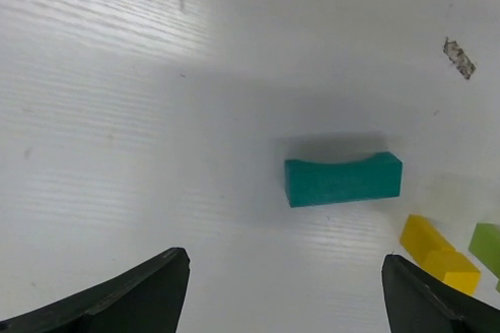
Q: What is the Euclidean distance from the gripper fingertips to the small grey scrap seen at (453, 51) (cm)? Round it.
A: 19 cm
